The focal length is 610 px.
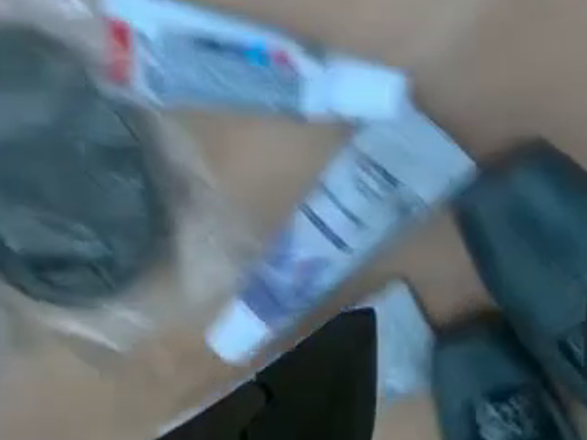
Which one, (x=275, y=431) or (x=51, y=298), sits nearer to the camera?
(x=275, y=431)

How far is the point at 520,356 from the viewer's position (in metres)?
0.177

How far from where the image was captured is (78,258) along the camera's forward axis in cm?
21.9

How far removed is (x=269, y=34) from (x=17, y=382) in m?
0.171

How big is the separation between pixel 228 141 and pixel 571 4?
4.54 inches

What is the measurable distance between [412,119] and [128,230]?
99 mm

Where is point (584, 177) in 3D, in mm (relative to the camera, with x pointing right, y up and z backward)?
(78, 11, -152)

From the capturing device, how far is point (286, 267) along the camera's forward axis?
7.54 inches

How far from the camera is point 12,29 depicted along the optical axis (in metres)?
0.220

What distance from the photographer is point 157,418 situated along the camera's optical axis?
0.809 feet

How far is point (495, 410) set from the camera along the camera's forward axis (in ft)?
0.577

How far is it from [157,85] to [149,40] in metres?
0.014

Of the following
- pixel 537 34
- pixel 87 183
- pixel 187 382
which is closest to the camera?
pixel 537 34

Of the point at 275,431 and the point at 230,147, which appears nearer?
the point at 275,431

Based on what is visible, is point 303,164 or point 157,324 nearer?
point 303,164

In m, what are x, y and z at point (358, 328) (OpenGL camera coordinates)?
(0.010, -0.017, -0.093)

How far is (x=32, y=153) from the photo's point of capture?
0.728 feet

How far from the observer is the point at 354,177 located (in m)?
0.183

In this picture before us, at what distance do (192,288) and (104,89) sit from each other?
0.236 ft

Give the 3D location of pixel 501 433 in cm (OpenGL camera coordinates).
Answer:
(6.2, -6.4, -17.5)

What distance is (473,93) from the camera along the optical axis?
0.180 m

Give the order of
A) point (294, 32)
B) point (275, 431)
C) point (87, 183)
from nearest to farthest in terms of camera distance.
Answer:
point (275, 431)
point (294, 32)
point (87, 183)

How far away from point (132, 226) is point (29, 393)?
0.315 feet
